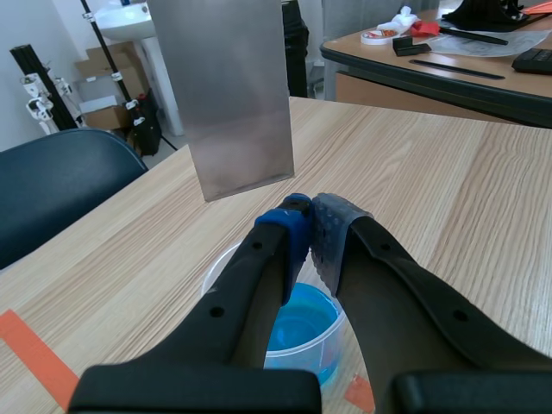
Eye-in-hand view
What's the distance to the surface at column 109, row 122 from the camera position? 196 cm.
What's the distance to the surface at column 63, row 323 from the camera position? 31 cm.
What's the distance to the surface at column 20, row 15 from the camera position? 177 cm.
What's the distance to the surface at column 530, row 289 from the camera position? 27 cm.
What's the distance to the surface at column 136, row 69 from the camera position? 214 cm.
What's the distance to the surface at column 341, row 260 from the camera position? 11 cm.
